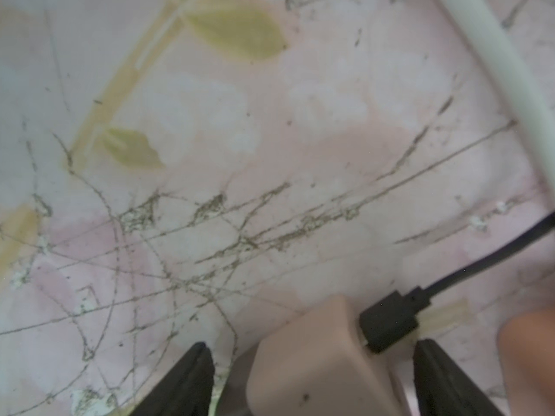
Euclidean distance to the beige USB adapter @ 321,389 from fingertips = 0.7 inches.
